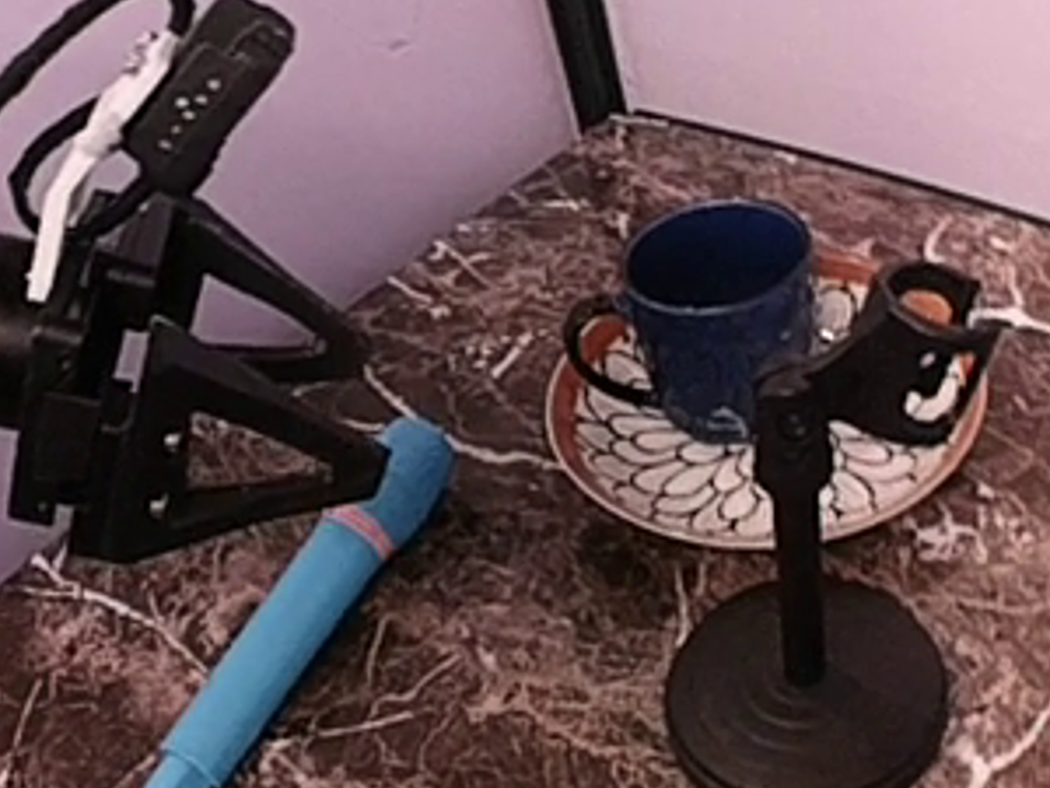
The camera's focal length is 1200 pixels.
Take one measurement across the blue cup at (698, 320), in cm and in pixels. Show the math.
Actual span ≈ 11.4 cm
Opposite edges: (640, 404), (779, 206)
Span in the image = √((779 − 640)² + (404 − 206)²) = 242 px
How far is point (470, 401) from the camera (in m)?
0.643
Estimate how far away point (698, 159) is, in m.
0.765
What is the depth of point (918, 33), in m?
0.641
